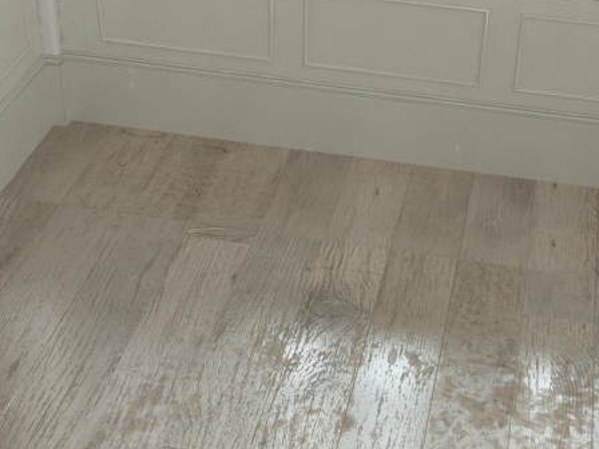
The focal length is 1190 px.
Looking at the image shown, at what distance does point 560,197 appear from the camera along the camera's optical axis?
9.24ft

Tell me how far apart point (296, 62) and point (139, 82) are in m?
0.41

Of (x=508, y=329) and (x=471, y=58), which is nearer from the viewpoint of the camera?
(x=508, y=329)

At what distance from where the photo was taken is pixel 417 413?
222 cm

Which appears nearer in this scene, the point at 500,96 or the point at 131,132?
the point at 500,96

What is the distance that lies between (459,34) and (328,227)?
539 mm

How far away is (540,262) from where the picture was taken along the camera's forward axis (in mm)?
2602

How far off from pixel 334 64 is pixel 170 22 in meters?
0.41

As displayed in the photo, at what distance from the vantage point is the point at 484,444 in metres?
2.15

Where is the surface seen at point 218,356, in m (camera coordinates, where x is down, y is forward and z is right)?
(0.26, 2.35, -0.16)

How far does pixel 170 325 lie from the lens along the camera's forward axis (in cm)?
242

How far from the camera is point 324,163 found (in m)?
2.93

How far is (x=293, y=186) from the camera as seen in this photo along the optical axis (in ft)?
9.33

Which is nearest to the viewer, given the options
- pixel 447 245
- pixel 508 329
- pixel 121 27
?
pixel 508 329

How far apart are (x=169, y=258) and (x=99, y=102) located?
2.01ft

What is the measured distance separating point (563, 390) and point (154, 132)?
129 cm

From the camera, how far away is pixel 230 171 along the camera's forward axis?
289 centimetres

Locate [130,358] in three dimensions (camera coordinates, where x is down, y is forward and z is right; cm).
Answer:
(26, 234, -33)

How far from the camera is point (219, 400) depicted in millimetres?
2248

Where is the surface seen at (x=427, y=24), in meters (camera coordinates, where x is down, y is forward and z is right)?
(-0.46, 2.71, 0.29)

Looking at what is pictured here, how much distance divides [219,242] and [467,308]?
1.88ft

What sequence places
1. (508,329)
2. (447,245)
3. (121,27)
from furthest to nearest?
(121,27) > (447,245) > (508,329)

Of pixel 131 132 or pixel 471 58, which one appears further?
pixel 131 132
